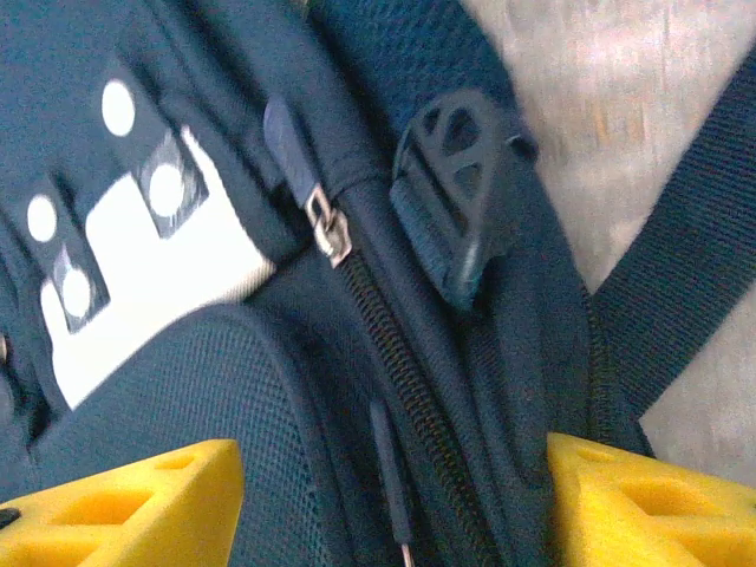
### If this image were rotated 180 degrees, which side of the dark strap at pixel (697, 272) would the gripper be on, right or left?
Right

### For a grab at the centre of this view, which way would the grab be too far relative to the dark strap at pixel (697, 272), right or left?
Left

